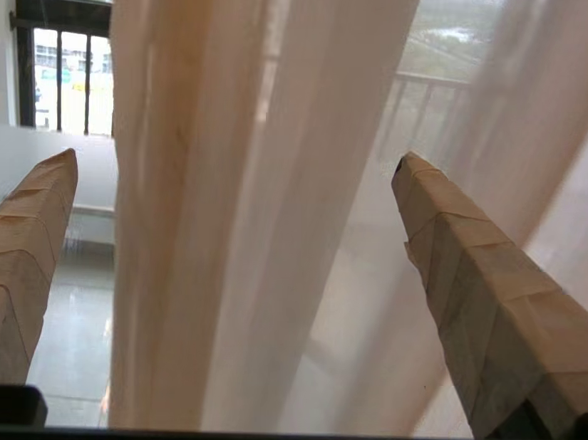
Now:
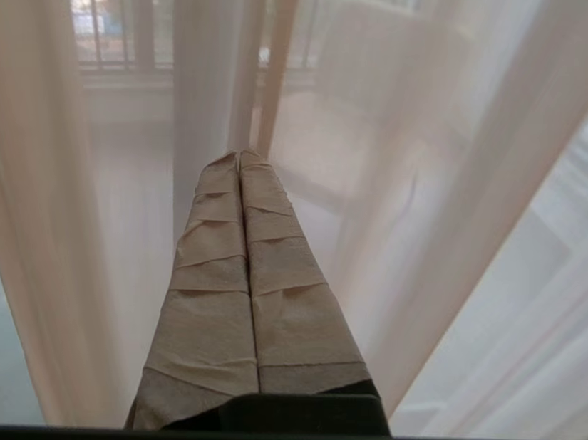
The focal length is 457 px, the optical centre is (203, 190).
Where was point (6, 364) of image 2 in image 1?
out of view
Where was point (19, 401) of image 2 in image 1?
out of view
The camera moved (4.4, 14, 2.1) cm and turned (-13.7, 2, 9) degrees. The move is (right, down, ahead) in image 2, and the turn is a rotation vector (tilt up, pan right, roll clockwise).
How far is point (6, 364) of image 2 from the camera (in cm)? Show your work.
Same point in image 1: out of view, so can't triangulate
Depth ≈ 134.7 cm
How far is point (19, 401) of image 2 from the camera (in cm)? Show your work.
Same point in image 1: out of view, so can't triangulate
Depth ≈ 127.5 cm
